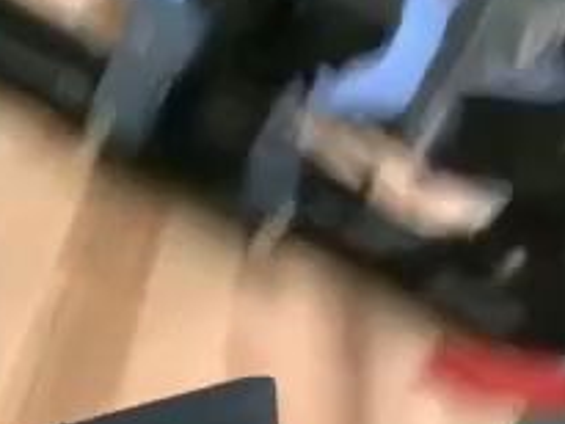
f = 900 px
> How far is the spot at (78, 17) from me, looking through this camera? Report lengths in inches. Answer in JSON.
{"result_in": 22.5}
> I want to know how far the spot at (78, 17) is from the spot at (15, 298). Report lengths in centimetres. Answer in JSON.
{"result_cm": 23.8}
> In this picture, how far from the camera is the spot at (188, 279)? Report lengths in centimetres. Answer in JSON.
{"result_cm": 46.2}
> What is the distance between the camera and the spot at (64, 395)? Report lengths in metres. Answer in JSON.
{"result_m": 0.367}
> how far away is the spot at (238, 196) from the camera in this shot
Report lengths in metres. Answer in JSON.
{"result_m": 0.514}
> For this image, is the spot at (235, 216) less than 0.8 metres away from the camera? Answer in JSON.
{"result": true}
